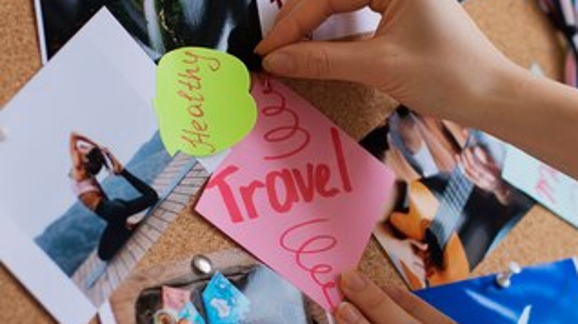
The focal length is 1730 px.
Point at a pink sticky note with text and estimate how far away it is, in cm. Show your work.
Position in the image: (298, 193)
Edge pixels: (255, 82), (338, 301)
Size in pixels = √((338 − 255)² + (301 − 82)²) = 234 px
True size ≈ 10.8 cm
Distance = focal length × true size ÷ size in pixels = 1730 × 10.8 ÷ 234 = 79.8 cm
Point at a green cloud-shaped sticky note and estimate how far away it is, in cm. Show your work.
Position in the image: (202, 101)
Edge pixels: (195, 48), (211, 153)
Size in pixels = √((211 − 195)² + (153 − 48)²) = 106 px
True size ≈ 4.8 cm
Distance = focal length × true size ÷ size in pixels = 1730 × 4.8 ÷ 106 = 78.3 cm
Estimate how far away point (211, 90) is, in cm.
78.5
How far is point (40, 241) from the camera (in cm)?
72.4
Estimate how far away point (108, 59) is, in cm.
75.3
